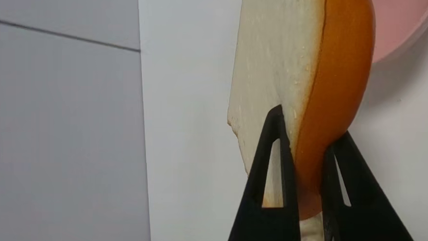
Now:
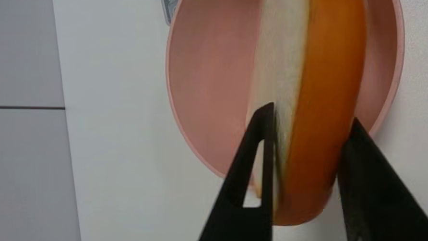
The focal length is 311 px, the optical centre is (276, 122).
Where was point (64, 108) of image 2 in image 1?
[139, 50]
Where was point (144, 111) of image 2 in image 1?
[213, 47]
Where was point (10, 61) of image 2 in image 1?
[103, 5]
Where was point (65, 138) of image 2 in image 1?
[139, 76]
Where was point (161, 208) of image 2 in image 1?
[222, 130]
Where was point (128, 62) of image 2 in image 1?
[202, 6]
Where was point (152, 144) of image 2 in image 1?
[218, 76]
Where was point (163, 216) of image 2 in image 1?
[223, 137]
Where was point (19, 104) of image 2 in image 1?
[107, 42]
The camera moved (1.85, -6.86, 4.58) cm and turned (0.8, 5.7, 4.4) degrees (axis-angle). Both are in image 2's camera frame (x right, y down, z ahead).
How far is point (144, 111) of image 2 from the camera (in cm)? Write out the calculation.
In image 1: (213, 47)
Lens distortion: small
Without the rotation = (213, 47) rotated by (-0.8, -5.7, -4.4) degrees = (175, 56)
Disparity in y = 56 - 111 = -55 px
Pixels from centre = 56 - 122 = -66 px
Depth = (focal length * move down - pixels from centre * move ahead) / disparity = (311 * (-6.86) - (-66) * 4.58) / (-55) = (-2133.46 - (-302.28)) / (-55) = -1831.18 / (-55) = 33.3 cm
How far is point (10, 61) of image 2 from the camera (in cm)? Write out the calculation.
In image 1: (103, 5)
Lens distortion: small
Without the rotation = (103, 5) rotated by (-0.8, -5.7, -4.4) degrees = (52, 18)
Disparity in y = 18 - 61 = -43 px
Pixels from centre = 18 - 122 = -104 px
Depth = (focal length * move down - pixels from centre * move ahead) / disparity = (311 * (-6.86) - (-104) * 4.58) / (-43) = (-2133.46 - (-476.32)) / (-43) = -1657.14 / (-43) = 38.5 cm
